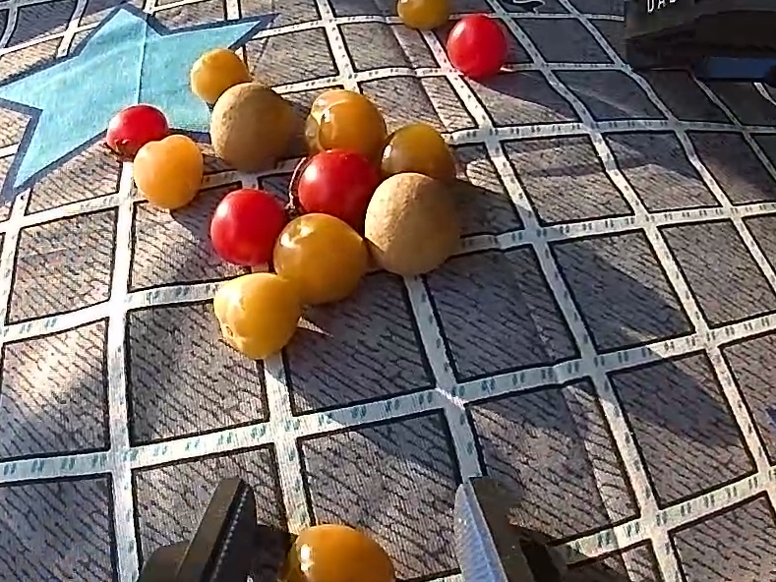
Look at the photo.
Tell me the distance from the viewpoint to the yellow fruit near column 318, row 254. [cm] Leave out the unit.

14.3

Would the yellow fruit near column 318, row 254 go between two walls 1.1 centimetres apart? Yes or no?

no

